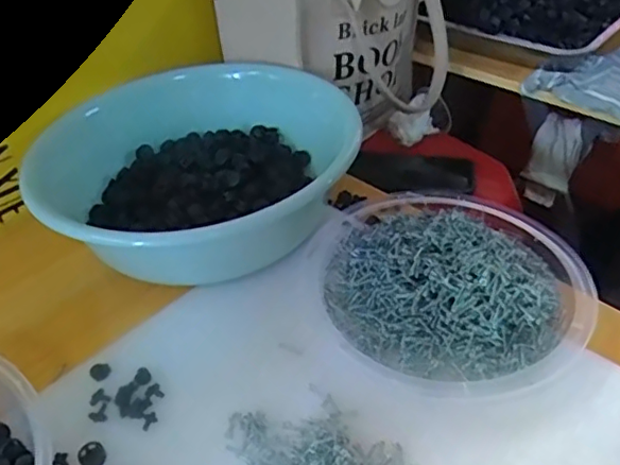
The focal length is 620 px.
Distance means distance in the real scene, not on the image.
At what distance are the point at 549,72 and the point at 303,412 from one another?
1.610ft

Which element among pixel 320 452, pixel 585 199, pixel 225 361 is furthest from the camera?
pixel 585 199

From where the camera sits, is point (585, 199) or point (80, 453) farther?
point (585, 199)

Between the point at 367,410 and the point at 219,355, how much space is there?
132mm

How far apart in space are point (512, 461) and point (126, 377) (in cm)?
29.5

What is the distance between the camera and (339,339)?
0.50 meters

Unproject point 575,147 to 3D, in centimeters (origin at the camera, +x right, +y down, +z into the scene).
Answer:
(37.4, -12.0, 86.8)

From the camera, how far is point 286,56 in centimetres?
68.7

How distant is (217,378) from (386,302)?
152 millimetres

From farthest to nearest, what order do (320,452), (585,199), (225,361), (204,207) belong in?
1. (585,199)
2. (204,207)
3. (225,361)
4. (320,452)

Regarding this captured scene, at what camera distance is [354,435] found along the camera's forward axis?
1.459ft

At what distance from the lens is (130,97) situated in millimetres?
654

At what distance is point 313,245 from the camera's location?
59.6 centimetres

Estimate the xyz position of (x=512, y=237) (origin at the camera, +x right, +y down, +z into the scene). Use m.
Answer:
(0.191, 0.005, 0.584)

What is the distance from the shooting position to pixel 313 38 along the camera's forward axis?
684mm

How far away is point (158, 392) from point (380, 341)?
179 mm

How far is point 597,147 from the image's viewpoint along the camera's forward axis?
925 mm

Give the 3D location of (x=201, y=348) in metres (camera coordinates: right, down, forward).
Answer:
(-0.091, 0.097, 0.513)

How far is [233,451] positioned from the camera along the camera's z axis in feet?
1.44

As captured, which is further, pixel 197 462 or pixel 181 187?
pixel 181 187

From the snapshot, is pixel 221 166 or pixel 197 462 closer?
pixel 197 462

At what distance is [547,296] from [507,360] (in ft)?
0.22

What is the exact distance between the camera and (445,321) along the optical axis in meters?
0.50
